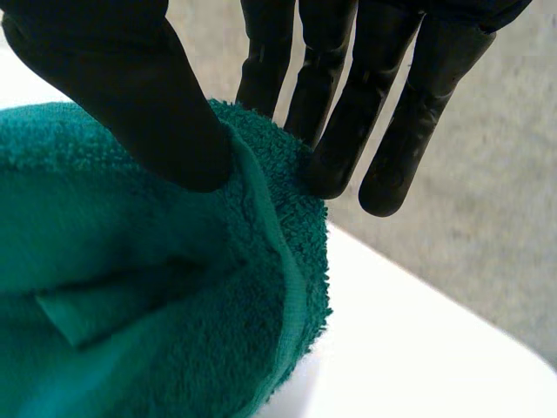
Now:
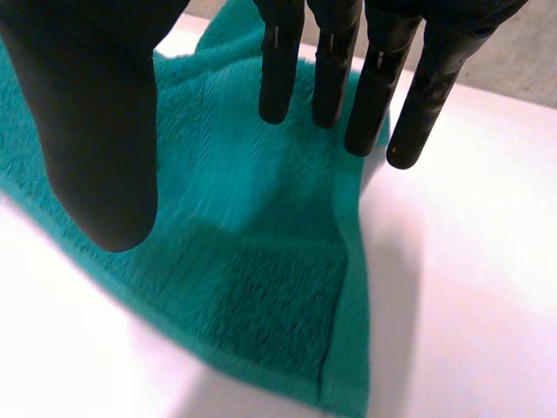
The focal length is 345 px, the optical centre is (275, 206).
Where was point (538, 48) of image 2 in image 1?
[482, 268]
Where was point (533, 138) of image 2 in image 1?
[466, 378]
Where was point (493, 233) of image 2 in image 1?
out of view
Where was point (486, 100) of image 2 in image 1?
[432, 305]
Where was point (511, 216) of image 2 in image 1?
out of view
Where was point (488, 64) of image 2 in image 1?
[440, 266]
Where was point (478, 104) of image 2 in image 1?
[424, 313]
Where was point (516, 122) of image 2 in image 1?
[454, 347]
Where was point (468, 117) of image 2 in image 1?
[411, 335]
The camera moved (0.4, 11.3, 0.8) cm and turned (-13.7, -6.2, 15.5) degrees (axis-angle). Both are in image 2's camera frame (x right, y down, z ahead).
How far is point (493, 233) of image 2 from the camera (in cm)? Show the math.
In image 1: out of view, so can't triangulate
Depth by eye ≈ 21.5 cm
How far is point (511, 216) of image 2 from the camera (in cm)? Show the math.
In image 1: out of view, so can't triangulate
Depth by eye ≈ 23.3 cm
